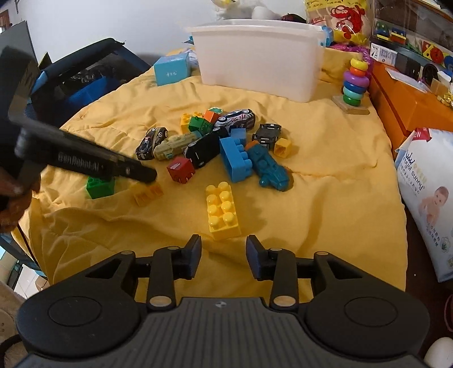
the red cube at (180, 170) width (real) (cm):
3
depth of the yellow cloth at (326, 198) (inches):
8
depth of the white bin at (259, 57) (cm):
32
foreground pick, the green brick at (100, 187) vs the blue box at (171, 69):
green brick
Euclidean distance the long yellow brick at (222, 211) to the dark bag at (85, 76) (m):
0.92
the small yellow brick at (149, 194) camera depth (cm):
22
